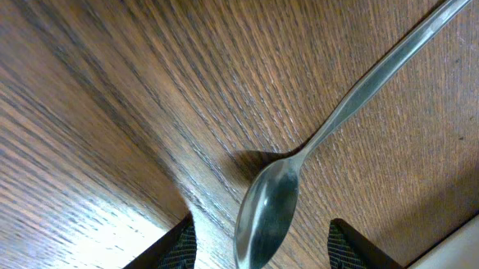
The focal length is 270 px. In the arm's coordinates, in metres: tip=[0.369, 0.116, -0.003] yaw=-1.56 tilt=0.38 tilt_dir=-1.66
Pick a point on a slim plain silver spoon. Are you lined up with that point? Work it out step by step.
Slim plain silver spoon: pixel (265, 216)
Going straight down, the gripper lands at: (260, 233)
Gap right in the picture ≈ 0.001 m
Gap up in the picture ≈ 0.008 m
Picture right, in the arm's axes = (cos(yaw), sin(yaw)) = (cos(-1.56), sin(-1.56)) = (0.011, -1.000)
Picture up, in the arm's axes = (-sin(yaw), cos(yaw)) = (1.000, 0.011)
Move = gap right × picture right + gap up × picture up = 0.001 × (0.011, -1.000) + 0.008 × (1.000, 0.011) = (0.008, -0.001) m
Goal = tip + move = (0.369, 0.116) + (0.008, -0.001) = (0.377, 0.115) m
Distance to move = √(0.008² + (-0.001)²) = 0.008 m
Lined up (within 0.02 m)? 0.008 < 0.02, so yes
